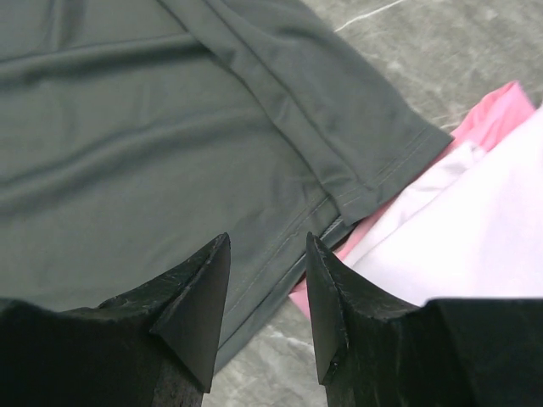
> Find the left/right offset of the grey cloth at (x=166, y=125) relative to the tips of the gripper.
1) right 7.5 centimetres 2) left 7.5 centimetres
2)
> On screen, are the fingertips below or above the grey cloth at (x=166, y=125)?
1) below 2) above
1)
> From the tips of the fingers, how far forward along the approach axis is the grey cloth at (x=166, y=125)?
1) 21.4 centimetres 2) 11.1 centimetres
2)
